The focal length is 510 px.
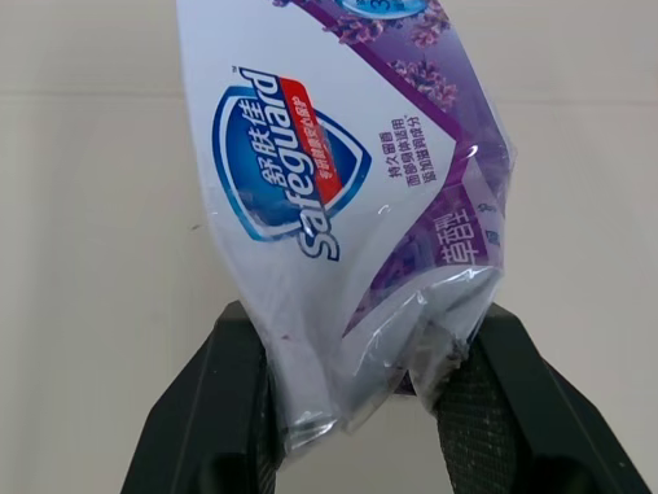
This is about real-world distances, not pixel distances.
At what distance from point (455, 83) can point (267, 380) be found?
7.4cm

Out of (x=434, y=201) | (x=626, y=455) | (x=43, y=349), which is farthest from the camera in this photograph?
(x=43, y=349)

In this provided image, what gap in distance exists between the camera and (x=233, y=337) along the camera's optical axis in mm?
72

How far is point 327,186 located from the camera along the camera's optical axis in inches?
3.44

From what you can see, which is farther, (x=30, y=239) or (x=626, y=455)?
(x=30, y=239)

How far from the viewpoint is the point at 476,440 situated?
6.9cm

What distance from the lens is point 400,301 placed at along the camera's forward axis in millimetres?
75

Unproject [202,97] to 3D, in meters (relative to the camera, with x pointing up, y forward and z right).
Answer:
(0.028, 0.094, -0.023)

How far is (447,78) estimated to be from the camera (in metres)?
0.11

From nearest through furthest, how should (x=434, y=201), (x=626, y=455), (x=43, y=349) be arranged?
(x=626, y=455) < (x=434, y=201) < (x=43, y=349)

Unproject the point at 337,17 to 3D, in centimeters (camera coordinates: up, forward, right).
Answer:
(4.9, 11.1, 0.2)

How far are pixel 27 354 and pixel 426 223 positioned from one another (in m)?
0.12

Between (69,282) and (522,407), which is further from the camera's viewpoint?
(69,282)

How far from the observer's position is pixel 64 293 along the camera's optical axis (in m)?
0.15

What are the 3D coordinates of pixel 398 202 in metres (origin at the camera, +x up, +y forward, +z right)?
(0.007, 0.086, 0.011)

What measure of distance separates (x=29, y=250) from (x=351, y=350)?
126mm

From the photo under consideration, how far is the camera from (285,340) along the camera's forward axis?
0.07 metres

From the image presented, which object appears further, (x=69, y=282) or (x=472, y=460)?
(x=69, y=282)

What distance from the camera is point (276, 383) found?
69 mm

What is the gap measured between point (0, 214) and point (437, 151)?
0.14 m

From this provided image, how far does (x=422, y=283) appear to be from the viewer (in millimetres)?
76

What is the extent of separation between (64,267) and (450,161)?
0.394 ft
